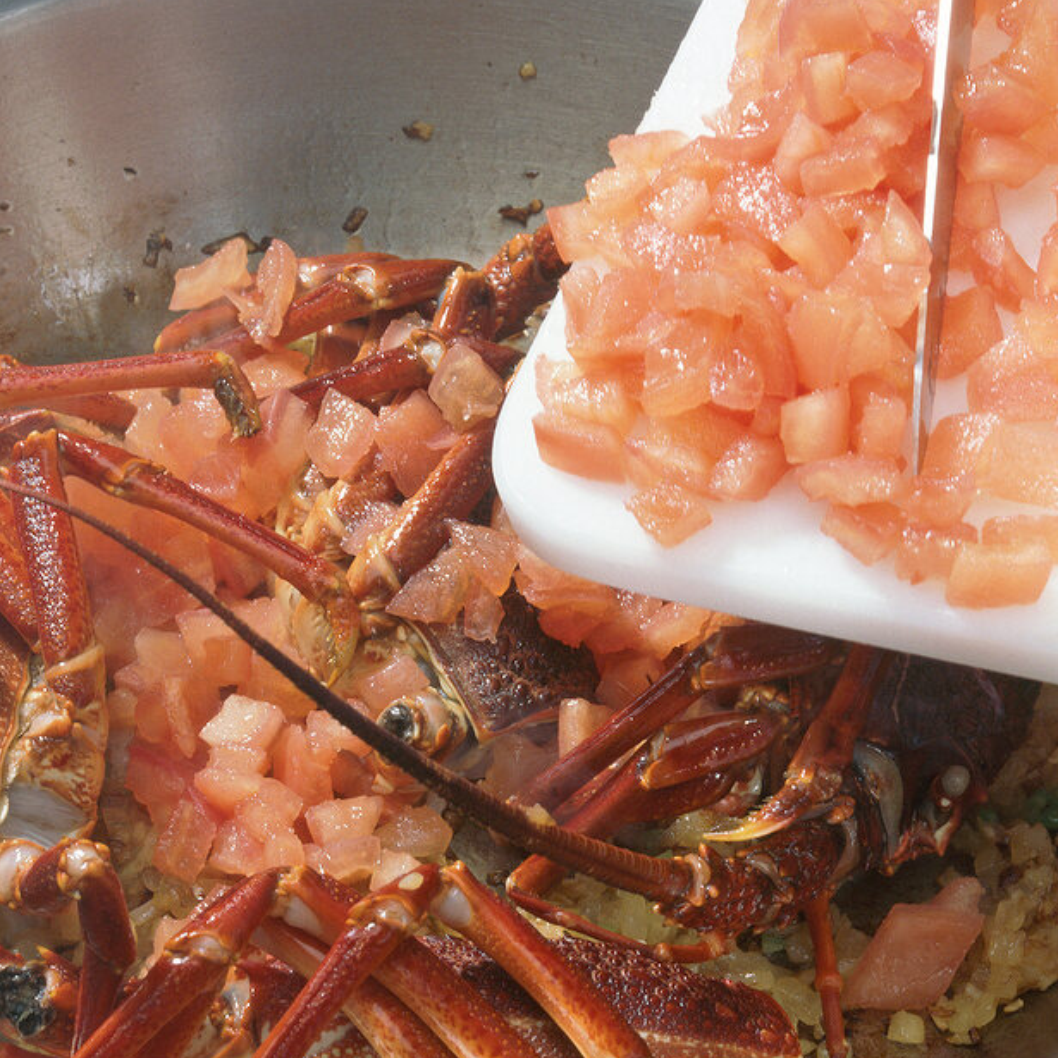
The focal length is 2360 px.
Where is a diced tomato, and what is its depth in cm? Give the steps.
Pixel: (917, 950)
Edges: (845, 1007), (981, 891)
Apparent size = sqrt((981 - 845)^2 + (1007 - 891)^2) = 179 px
Physical size ≈ 3.0 cm
Distance from the camera = focal length * physical size / apparent size = 2360 * 3.0 / 179 = 39.6 cm
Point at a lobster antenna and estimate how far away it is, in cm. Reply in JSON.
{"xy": [396, 747], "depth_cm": 32.9}
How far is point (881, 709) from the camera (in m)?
0.398
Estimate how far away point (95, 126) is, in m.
0.452
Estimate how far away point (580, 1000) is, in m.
0.353
